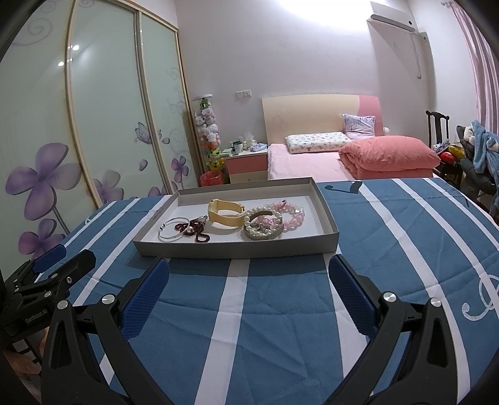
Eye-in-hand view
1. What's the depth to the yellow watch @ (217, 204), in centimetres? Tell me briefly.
The yellow watch @ (217, 204) has a depth from the camera of 37.9 centimetres.
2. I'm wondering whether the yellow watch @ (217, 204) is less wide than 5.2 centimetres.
no
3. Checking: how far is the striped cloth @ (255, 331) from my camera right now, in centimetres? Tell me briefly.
In this image, the depth of the striped cloth @ (255, 331) is roughly 16.8 centimetres.
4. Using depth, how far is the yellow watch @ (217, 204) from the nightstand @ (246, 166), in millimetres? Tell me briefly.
The segment joining the yellow watch @ (217, 204) and the nightstand @ (246, 166) has a length of 1728 millimetres.
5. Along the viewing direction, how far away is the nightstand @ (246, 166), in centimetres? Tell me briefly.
The nightstand @ (246, 166) sits 206.2 centimetres from the camera.
